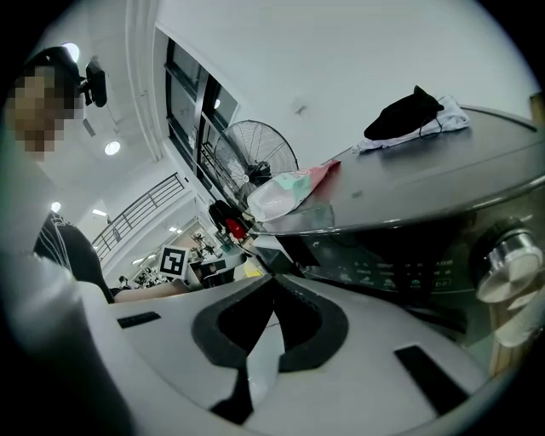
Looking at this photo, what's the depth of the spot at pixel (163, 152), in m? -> It's 3.921 m away.
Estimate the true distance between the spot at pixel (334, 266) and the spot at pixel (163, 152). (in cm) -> Estimated: 639.1 cm.
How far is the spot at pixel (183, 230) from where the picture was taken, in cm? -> Estimated at 458.7 cm.
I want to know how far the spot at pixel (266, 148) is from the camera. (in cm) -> Around 81.5 cm.
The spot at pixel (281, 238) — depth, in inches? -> That's 8.6 in.
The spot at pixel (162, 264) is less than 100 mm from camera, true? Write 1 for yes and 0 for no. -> 0
